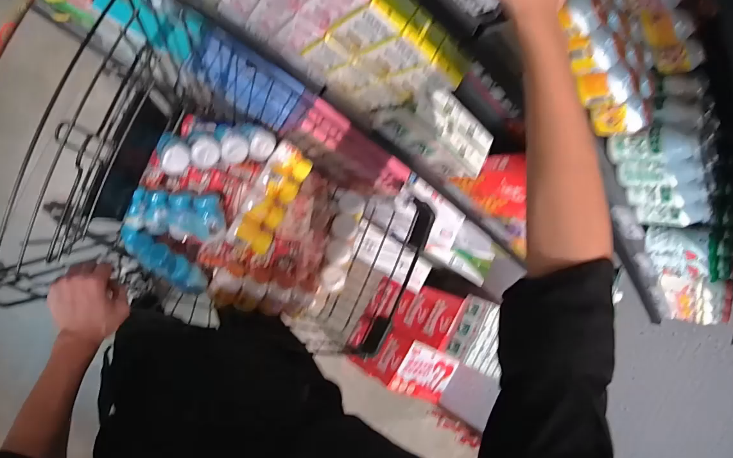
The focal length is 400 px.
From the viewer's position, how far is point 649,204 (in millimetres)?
483

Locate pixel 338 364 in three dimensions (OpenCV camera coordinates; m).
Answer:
(-0.097, 0.506, 1.414)

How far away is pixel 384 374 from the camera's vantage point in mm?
1237

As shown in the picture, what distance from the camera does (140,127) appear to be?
0.54 m

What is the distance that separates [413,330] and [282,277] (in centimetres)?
65.1

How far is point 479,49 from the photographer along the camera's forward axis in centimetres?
34.2

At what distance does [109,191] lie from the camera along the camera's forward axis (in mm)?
524

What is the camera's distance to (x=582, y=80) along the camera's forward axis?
387mm

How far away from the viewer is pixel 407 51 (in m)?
0.44

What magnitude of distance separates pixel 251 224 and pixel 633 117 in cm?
62.2

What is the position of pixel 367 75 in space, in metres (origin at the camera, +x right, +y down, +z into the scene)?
(0.004, -0.215, 0.525)

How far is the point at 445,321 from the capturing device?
3.903 feet

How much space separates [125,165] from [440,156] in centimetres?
52.9

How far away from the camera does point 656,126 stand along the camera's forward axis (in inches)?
15.33

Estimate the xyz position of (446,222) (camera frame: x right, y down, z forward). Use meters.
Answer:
(0.211, -0.016, 1.027)

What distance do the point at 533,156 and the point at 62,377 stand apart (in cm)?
50.9

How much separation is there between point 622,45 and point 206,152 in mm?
650
